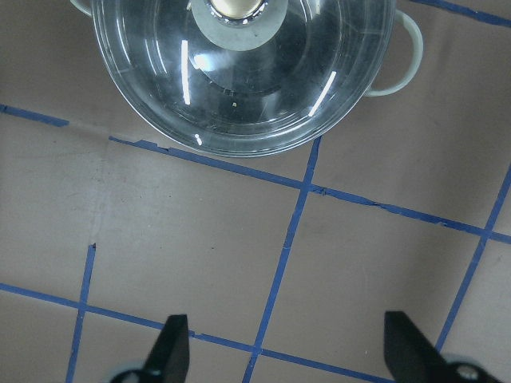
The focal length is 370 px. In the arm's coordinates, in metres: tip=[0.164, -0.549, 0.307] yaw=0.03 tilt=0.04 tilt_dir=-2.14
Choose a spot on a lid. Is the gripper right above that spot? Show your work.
Lid: at (239, 88)
Spot straight below the gripper: (273, 201)
Gap right in the picture ≈ -0.033 m
Gap up in the picture ≈ 0.133 m
Picture right, in the arm's axes = (cos(yaw), sin(yaw)) = (cos(0.03), sin(0.03)) = (1.000, 0.030)
Picture up, in the arm's axes = (-sin(yaw), cos(yaw)) = (-0.030, 1.000)
Move = gap right × picture right + gap up × picture up = -0.033 × (1.000, 0.030) + 0.133 × (-0.030, 1.000) = (-0.037, 0.132) m
Target = tip + move = (0.164, -0.549) + (-0.037, 0.132) = (0.127, -0.417) m
Length of the move = √((-0.037)² + 0.132²) = 0.137 m
Lined up (within 0.02 m)? 0.137 ≥ 0.02, so no
